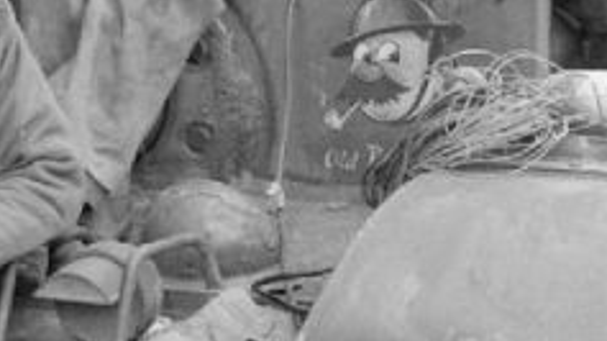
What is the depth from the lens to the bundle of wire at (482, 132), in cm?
386.3
